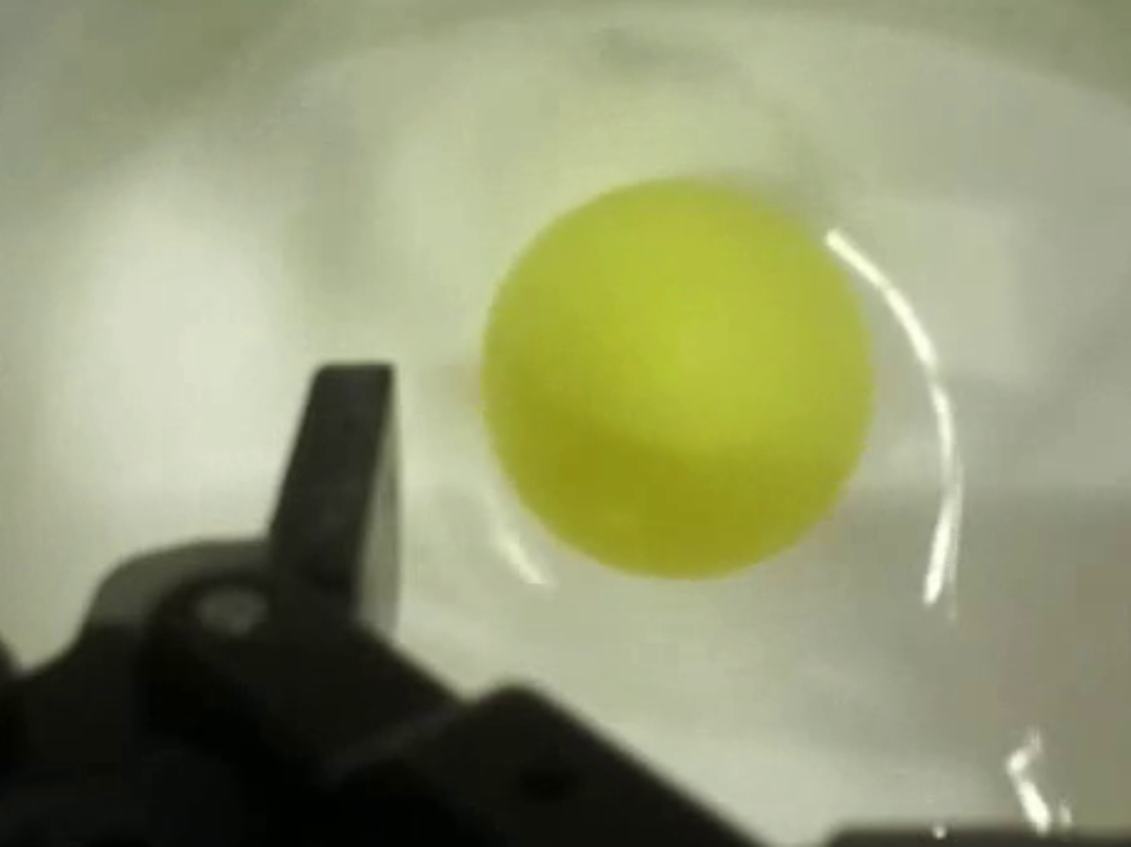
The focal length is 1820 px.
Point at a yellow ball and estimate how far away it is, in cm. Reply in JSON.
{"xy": [679, 351], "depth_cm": 17.9}
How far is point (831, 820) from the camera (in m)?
0.211
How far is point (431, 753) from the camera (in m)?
0.094
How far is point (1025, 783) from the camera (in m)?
0.208
